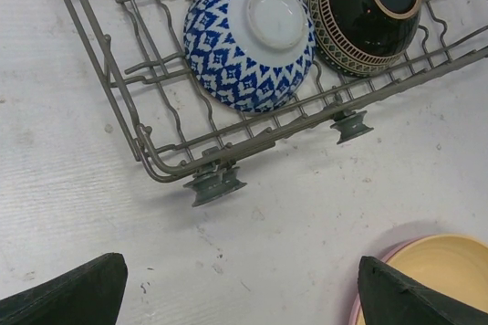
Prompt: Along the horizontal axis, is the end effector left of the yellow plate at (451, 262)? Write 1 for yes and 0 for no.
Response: 1

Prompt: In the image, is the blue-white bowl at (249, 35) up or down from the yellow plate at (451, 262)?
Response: up

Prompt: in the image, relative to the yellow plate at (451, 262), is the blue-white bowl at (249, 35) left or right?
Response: left

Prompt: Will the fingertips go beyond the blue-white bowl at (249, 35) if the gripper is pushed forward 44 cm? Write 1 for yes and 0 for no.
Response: 1

